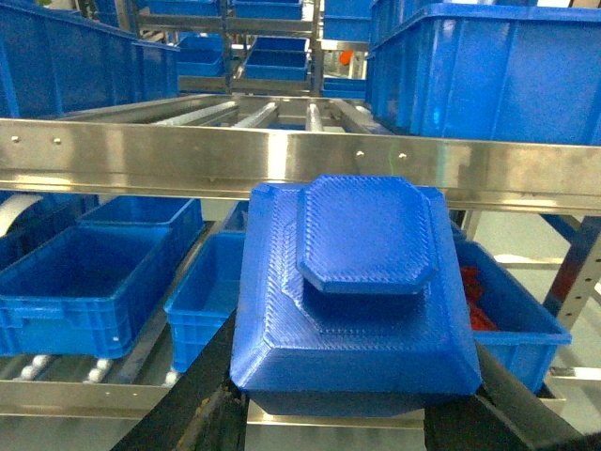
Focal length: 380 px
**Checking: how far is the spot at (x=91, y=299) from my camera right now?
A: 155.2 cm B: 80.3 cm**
B: 80.3 cm

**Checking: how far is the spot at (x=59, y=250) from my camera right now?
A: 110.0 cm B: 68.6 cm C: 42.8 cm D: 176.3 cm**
A: 110.0 cm

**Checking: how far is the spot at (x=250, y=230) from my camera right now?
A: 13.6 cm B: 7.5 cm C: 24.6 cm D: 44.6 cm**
B: 7.5 cm

